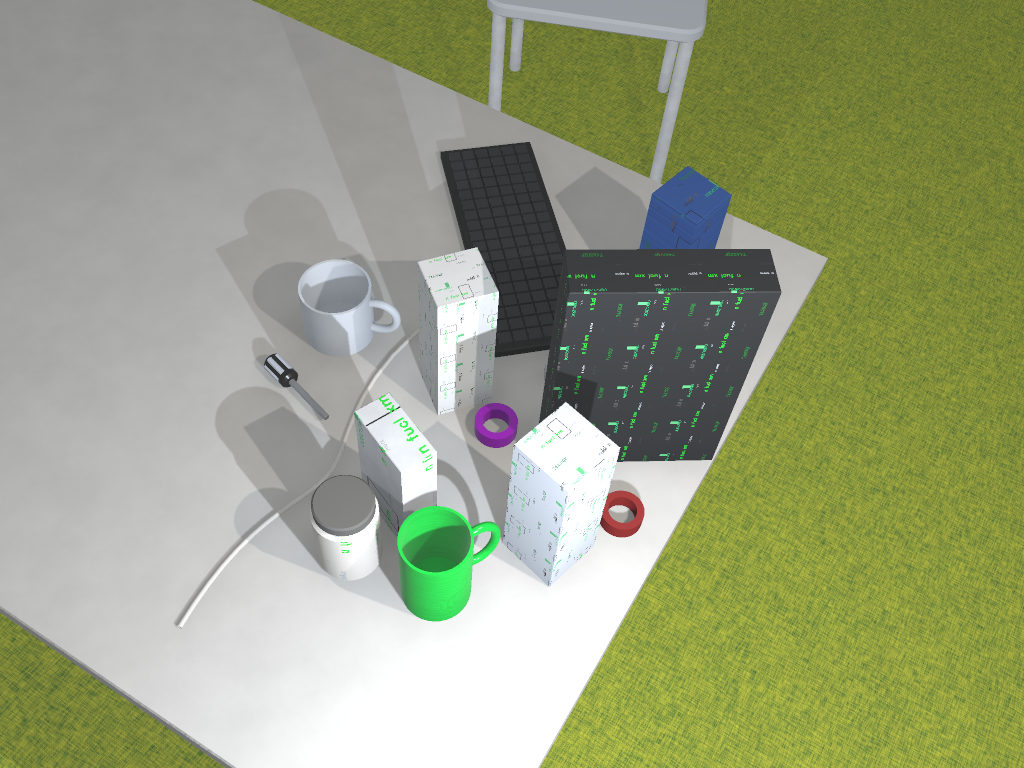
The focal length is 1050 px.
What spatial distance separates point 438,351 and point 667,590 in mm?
913

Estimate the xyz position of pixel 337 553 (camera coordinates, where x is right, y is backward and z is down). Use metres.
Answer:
(-0.175, -1.048, 0.170)

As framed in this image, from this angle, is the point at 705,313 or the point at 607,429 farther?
the point at 607,429

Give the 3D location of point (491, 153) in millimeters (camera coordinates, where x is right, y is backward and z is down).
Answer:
(-29, -1468, -323)

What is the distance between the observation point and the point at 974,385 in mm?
2170

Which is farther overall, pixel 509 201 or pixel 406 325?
pixel 509 201

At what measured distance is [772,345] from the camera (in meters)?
1.322

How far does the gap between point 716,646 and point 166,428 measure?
104.9 centimetres

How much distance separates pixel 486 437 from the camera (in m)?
1.197

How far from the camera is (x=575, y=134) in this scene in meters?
2.539

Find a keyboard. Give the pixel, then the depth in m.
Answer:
[510, 237], 1.382 m

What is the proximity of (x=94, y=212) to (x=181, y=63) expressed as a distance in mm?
316

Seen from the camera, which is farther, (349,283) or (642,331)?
(349,283)

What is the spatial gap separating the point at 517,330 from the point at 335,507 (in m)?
0.371

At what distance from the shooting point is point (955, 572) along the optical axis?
1.920 meters

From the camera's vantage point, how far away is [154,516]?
44.74 inches

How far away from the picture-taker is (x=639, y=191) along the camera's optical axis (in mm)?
1466

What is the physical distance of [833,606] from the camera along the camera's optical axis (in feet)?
6.126
